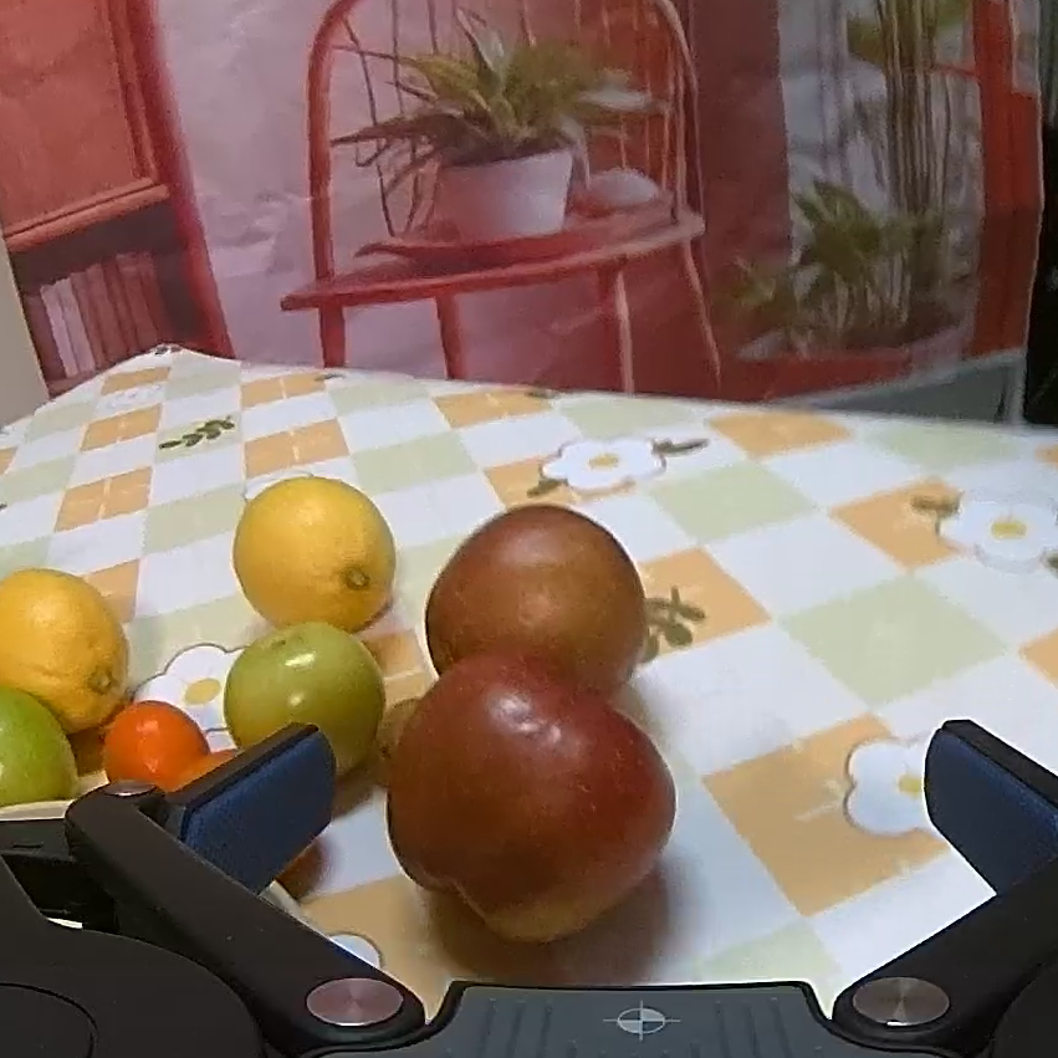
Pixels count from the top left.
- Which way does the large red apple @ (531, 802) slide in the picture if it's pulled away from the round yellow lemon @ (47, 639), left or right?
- right
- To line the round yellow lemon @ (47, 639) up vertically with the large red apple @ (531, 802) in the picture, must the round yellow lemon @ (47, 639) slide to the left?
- no
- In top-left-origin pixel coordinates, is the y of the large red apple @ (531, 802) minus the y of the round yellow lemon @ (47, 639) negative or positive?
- positive
